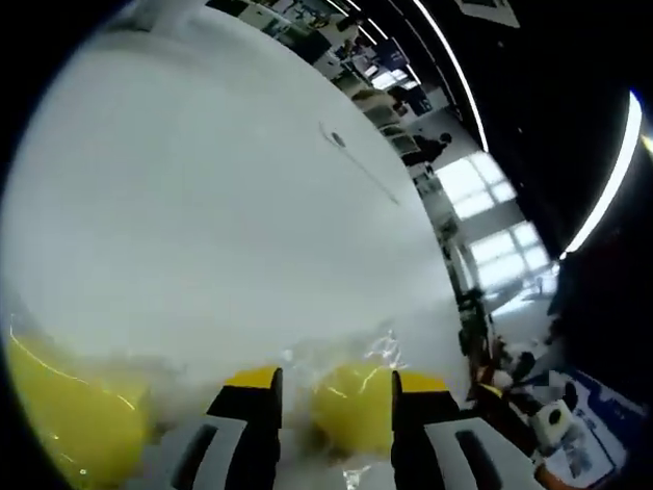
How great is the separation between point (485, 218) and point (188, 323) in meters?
4.822

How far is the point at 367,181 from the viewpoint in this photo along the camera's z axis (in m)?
0.406

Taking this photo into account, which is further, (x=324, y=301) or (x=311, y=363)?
(x=324, y=301)

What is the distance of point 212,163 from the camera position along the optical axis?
5.84 inches

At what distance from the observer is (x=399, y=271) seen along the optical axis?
35.4cm

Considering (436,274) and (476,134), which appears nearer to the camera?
(436,274)

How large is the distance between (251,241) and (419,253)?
45.3 centimetres

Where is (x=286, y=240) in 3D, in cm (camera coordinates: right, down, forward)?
(-3.3, -0.4, 18.0)

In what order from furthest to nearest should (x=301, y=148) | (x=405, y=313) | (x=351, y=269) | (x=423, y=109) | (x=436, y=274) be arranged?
(x=423, y=109) → (x=436, y=274) → (x=405, y=313) → (x=301, y=148) → (x=351, y=269)

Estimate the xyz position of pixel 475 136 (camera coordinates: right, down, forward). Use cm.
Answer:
(356.6, -276.6, 399.2)

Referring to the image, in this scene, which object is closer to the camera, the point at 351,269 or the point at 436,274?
the point at 351,269

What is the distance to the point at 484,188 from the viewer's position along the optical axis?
3726 millimetres

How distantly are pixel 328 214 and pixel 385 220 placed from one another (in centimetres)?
18.4

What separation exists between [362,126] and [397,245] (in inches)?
17.85

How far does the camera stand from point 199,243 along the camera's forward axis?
0.390 ft

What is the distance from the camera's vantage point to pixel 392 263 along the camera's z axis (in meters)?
0.338

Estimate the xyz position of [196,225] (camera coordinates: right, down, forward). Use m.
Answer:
(-0.083, -0.014, 0.122)

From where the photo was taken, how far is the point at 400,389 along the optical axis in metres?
0.071

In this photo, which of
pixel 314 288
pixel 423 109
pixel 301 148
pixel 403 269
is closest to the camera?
pixel 314 288

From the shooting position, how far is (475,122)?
3587 millimetres

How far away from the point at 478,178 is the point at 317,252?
5.164 m

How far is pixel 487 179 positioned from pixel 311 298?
5202mm

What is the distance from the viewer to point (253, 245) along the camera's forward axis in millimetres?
152
